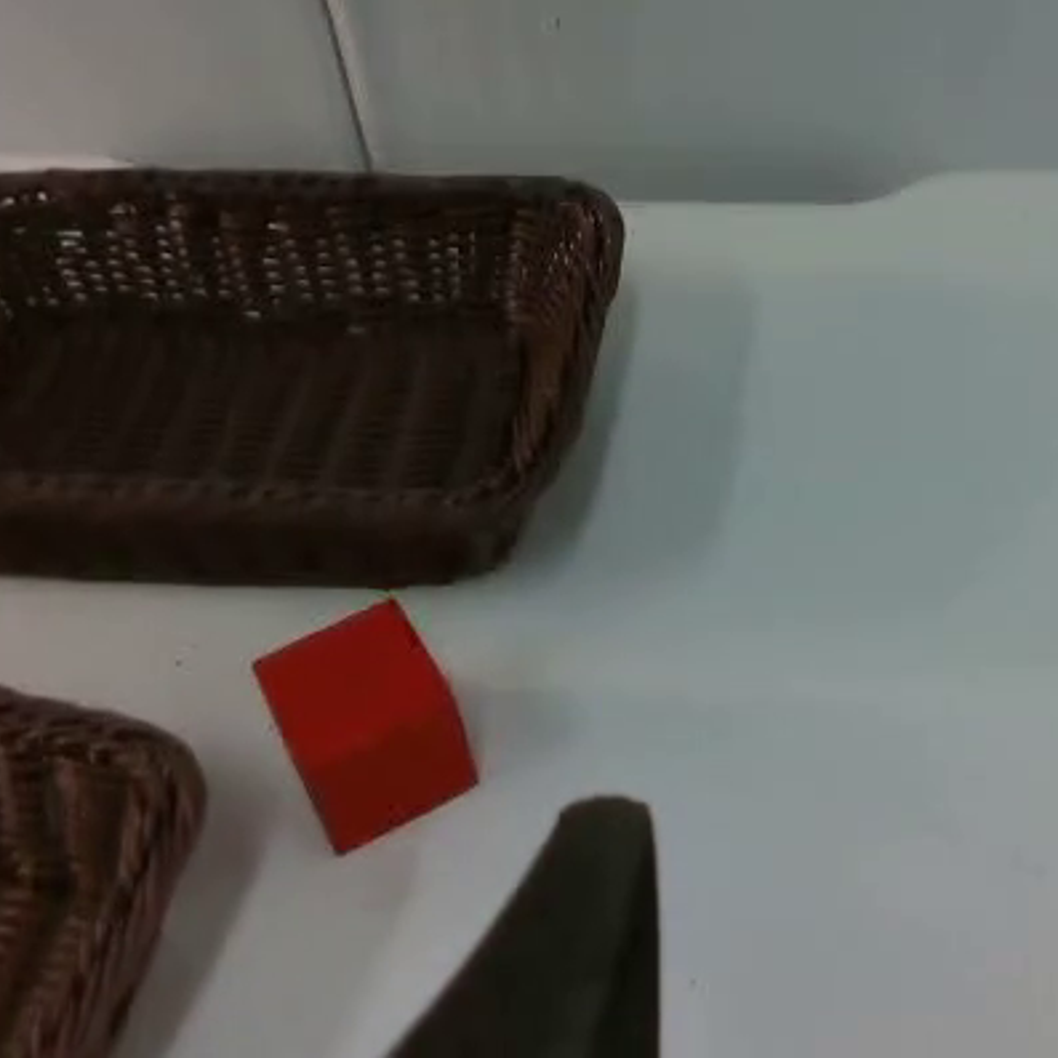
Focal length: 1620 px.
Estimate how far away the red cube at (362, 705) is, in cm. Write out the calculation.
True size ~ 6.7 cm
Edges: (325, 626), (415, 817)
Size in pixels = sqrt((415 - 325)**2 + (817 - 626)**2) = 211 px
Distance from the camera = focal length * true size / size in pixels = 1620 * 6.7 / 211 = 51.4 cm
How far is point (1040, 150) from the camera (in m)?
0.750
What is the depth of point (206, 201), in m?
0.670
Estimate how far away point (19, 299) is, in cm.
69.0
